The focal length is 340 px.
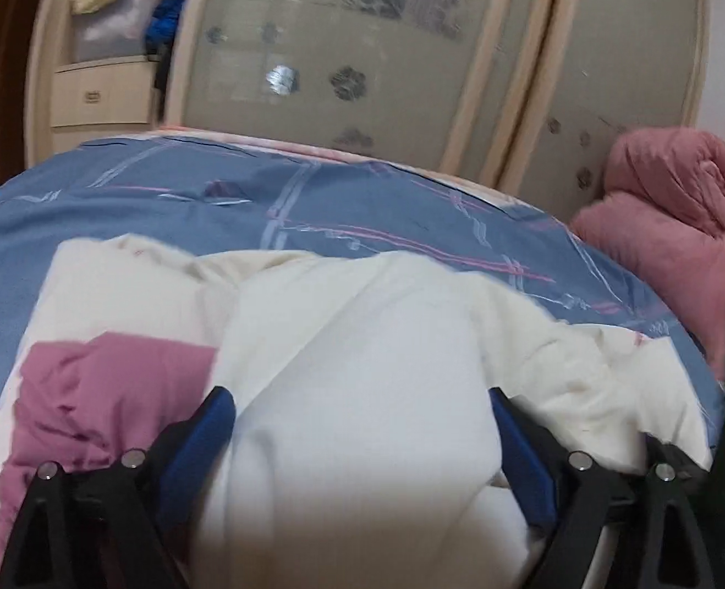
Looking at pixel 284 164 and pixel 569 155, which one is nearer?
pixel 284 164

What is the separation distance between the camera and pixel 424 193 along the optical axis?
0.61 m

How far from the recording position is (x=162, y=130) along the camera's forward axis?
26.77 inches

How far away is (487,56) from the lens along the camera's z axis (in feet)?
2.31

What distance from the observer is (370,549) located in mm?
68

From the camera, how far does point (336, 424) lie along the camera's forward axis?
0.306 feet

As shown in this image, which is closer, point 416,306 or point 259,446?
point 259,446

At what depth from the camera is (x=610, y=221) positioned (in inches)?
28.26

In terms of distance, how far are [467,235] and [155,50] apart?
3.105 ft

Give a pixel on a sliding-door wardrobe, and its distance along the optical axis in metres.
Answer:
(354,43), 0.678 metres

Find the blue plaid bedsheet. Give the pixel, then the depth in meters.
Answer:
(178,197), 0.292 meters

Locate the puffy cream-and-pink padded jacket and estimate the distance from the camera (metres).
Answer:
(365,379), 0.107 metres

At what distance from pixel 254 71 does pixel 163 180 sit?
0.52 m

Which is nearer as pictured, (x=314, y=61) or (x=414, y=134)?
(x=314, y=61)

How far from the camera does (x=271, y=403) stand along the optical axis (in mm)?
103

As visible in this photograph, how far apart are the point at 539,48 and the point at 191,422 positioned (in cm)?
115.5

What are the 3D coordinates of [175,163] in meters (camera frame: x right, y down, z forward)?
(-0.290, -0.207, 0.441)

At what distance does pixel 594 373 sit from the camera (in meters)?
0.15

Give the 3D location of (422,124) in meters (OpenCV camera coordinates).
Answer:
(0.164, -0.459, 0.819)
